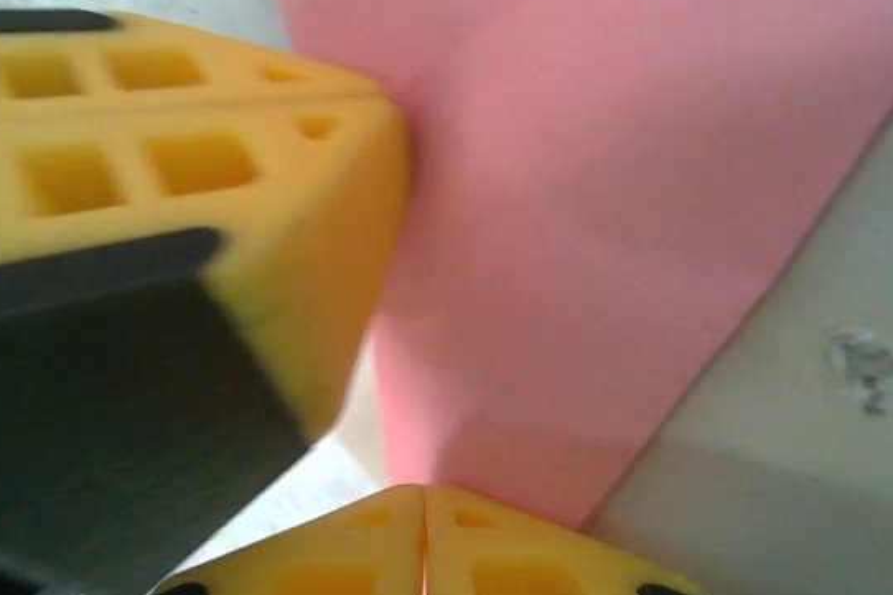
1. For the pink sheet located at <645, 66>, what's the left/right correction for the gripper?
Something like 2.0 cm right.
